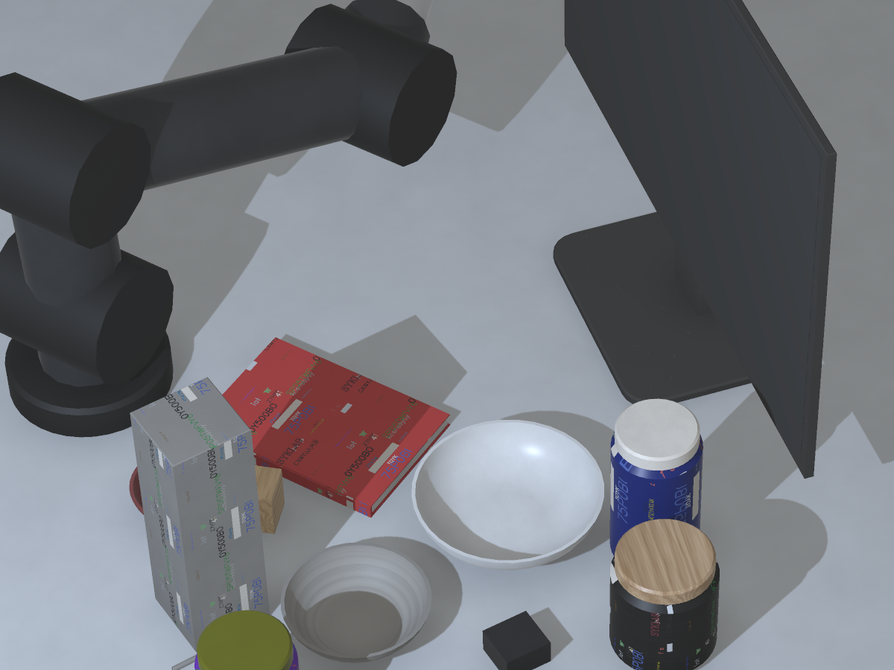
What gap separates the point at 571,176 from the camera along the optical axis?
10.167 feet

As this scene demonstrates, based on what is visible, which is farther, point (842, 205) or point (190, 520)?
point (842, 205)

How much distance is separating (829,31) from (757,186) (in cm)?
60.3

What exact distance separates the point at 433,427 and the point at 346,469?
85 millimetres

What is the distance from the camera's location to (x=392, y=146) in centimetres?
292.0

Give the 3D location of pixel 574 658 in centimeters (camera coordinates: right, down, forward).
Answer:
(10.1, 25.6, 270.5)

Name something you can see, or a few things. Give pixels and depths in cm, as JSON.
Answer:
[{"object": "monitor", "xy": [717, 217], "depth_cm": 278.8}, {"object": "block", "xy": [517, 644], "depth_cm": 268.7}]

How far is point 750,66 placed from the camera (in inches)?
102.59

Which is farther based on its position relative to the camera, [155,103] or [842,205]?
[842,205]

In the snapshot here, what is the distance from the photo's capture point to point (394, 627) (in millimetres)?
2727

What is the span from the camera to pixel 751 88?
2618mm

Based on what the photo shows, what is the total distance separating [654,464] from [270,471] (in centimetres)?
33.4

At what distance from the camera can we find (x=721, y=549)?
2.78 metres

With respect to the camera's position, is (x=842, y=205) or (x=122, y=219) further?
(x=842, y=205)

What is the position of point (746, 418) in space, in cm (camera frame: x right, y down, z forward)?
(25.3, 7.1, 288.2)

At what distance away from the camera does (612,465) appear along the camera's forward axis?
8.855 ft

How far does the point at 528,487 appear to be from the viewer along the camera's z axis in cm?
282.8

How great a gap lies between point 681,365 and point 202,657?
565mm
